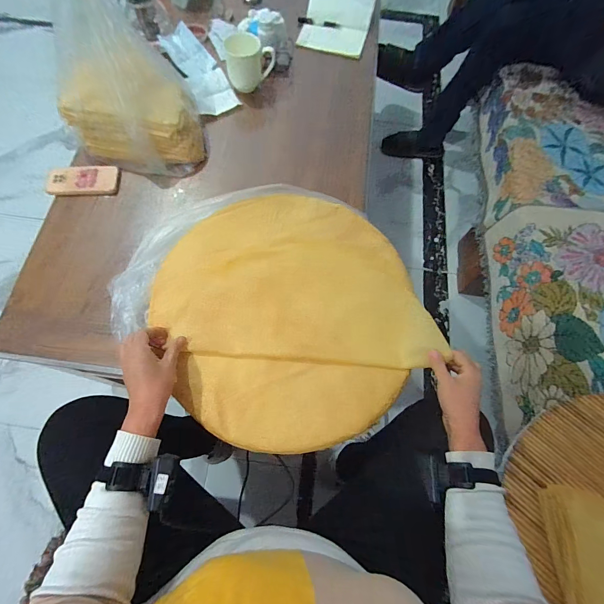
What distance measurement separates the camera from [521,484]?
2.204ft

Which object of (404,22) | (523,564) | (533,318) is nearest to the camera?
(523,564)

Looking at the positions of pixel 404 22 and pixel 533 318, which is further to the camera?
pixel 404 22

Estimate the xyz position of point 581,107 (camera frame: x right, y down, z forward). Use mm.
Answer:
(939, -648, 1164)

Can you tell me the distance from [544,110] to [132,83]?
1.280m

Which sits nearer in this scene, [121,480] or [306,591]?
[306,591]

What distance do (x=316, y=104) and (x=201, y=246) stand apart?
0.564 meters

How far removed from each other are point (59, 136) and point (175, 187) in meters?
1.349

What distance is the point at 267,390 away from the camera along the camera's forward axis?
1.806 ft

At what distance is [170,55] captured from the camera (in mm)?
947

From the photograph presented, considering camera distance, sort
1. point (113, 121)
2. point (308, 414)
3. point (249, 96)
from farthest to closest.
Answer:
point (249, 96)
point (113, 121)
point (308, 414)

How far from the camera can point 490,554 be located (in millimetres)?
404

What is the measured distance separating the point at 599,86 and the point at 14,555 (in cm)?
243.0

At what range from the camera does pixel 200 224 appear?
0.686 meters

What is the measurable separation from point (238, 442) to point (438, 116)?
1569 mm

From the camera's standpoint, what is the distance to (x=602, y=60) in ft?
3.693

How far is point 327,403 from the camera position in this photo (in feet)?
1.839

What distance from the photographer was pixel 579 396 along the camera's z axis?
0.759 m

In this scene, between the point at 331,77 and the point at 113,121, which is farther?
the point at 331,77

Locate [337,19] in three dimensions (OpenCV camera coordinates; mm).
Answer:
(105, -881, 1070)

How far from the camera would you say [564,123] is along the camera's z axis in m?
1.141

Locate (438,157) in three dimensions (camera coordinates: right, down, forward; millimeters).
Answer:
(619, -654, 1538)

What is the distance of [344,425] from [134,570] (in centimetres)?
37.0
